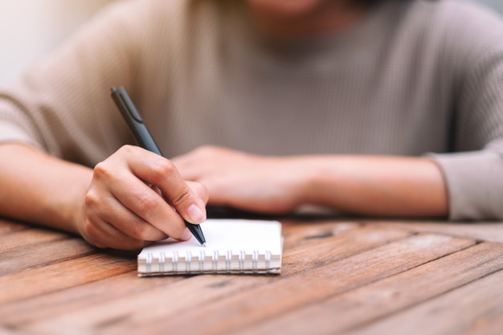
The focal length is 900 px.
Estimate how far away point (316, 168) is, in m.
0.764
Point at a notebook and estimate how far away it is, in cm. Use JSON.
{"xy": [219, 251], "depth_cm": 56.4}
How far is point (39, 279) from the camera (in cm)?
54.7
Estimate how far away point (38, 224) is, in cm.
69.2
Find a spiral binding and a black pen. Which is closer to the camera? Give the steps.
Spiral binding: at (203, 258), depth ≈ 55.8 cm
Black pen: at (144, 139), depth ≈ 62.5 cm
Compare the depths: 55.8 < 62.5
Closer to the camera: spiral binding
